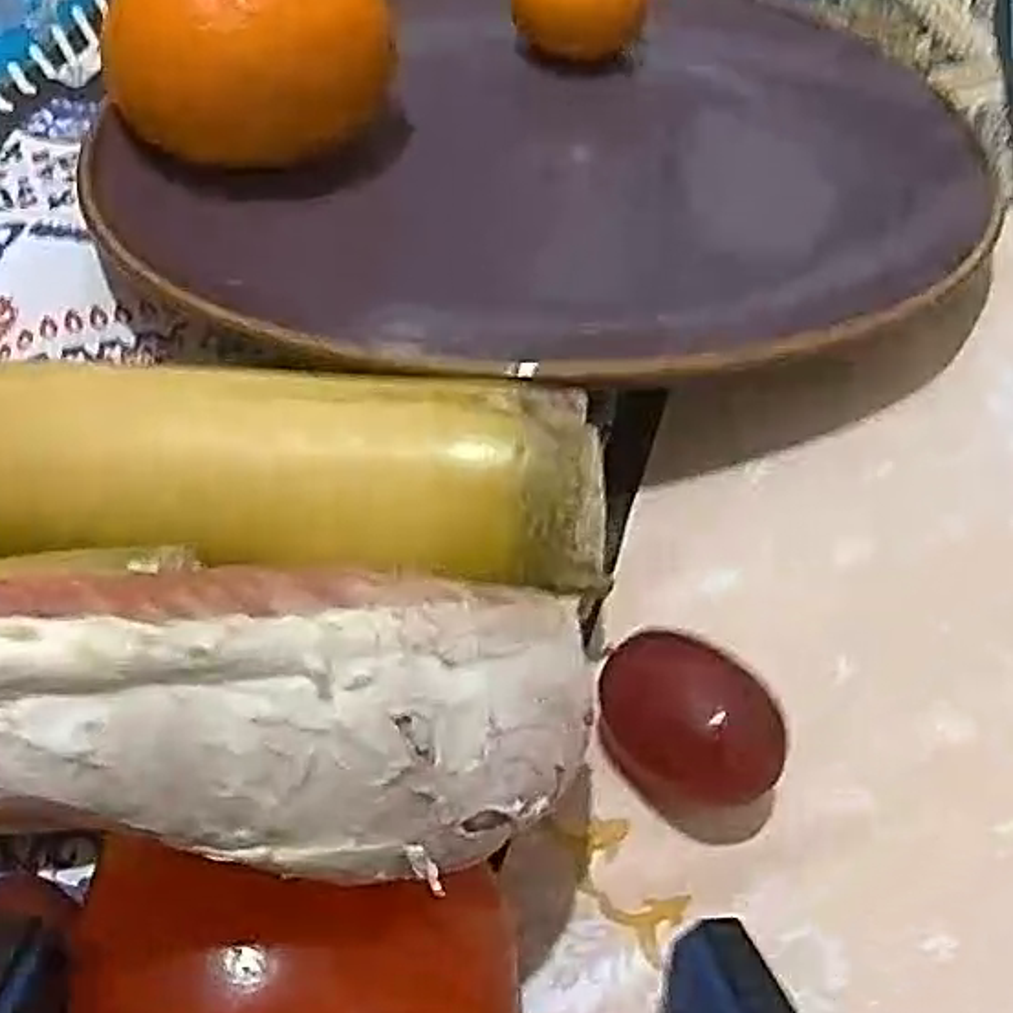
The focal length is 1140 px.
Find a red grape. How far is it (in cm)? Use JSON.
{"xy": [689, 720], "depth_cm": 14.0}
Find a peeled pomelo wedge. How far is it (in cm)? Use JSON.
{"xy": [191, 726], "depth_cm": 8.4}
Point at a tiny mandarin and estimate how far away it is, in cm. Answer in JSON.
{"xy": [577, 0], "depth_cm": 24.2}
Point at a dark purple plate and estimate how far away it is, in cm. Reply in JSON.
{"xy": [631, 222], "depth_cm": 21.1}
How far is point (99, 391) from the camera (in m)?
0.164
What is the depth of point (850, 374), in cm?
18.7
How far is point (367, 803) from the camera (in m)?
0.091
